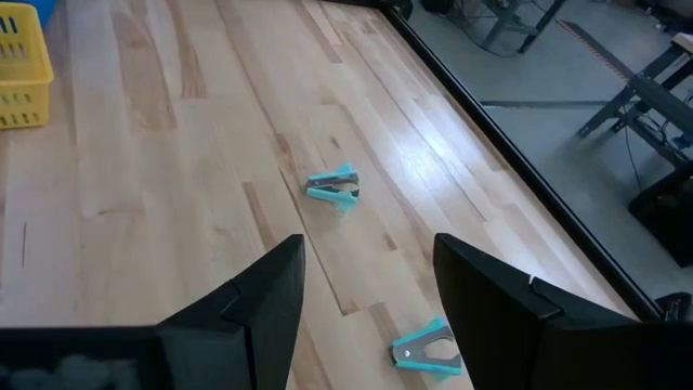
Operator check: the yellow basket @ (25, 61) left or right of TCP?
Left.
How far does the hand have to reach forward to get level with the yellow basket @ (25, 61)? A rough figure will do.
27 centimetres.
